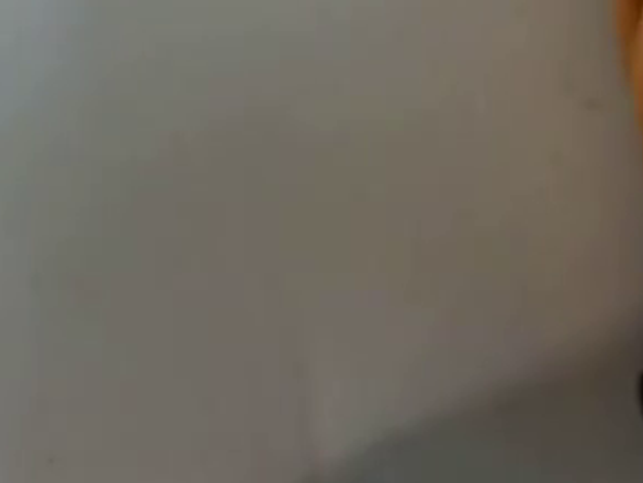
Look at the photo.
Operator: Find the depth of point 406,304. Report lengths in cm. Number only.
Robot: 12.3
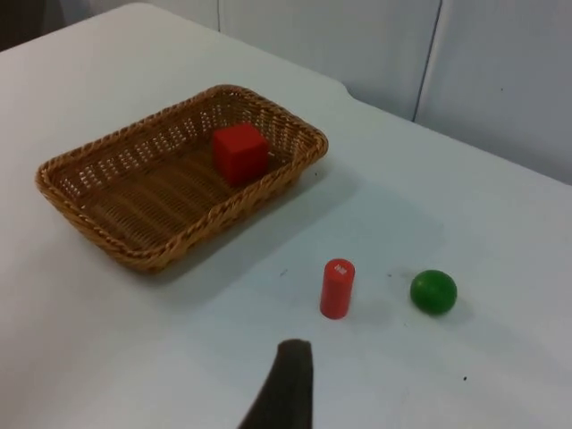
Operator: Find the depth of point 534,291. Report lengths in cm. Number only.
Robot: 58.0
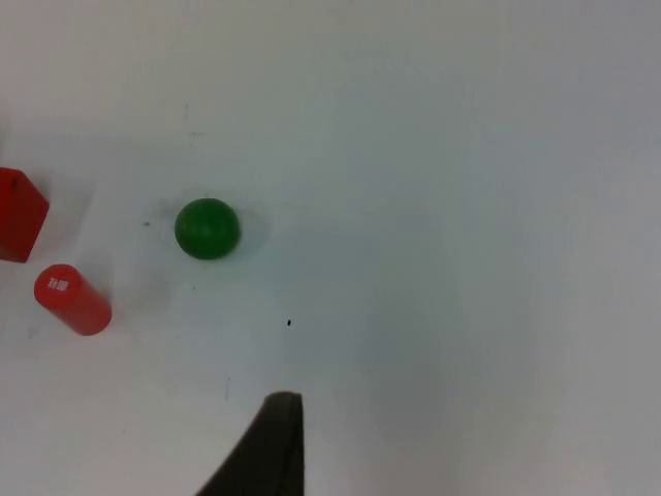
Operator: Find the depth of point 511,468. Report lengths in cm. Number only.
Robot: 40.1
